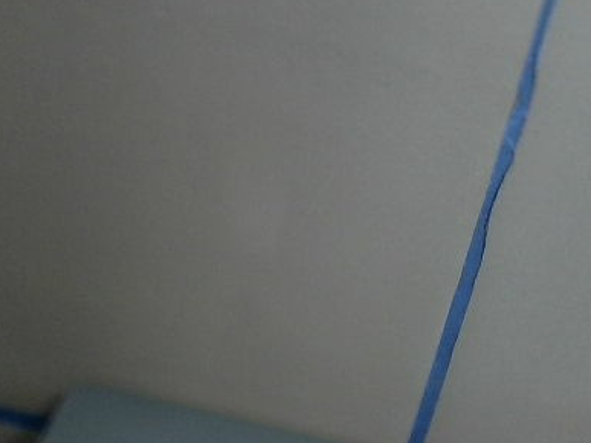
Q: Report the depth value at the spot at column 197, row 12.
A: I'd say 14.5 in.
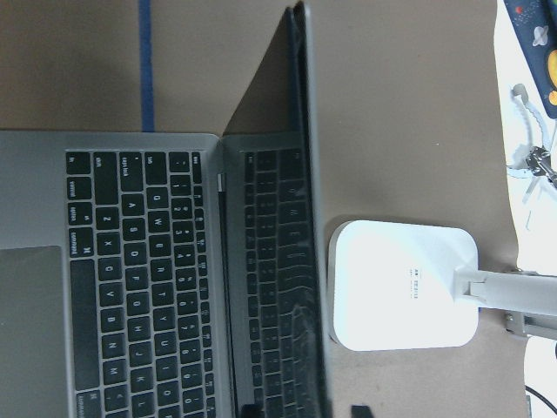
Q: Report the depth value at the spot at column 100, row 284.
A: I'd say 12.1 in.
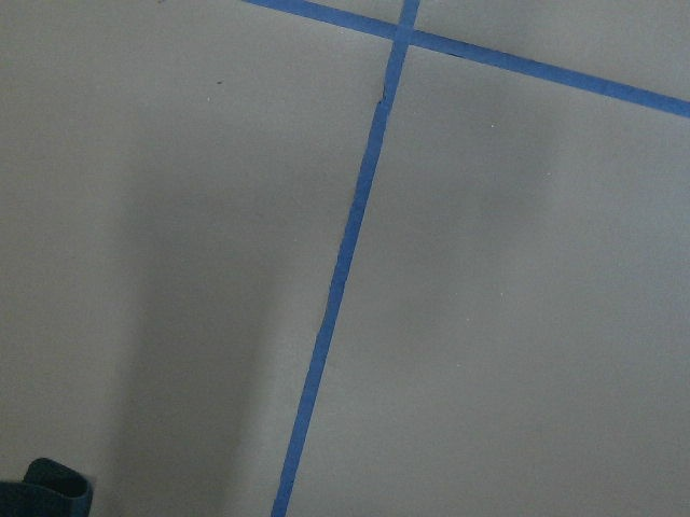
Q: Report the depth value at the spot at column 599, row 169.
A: I'd say 13.3 in.
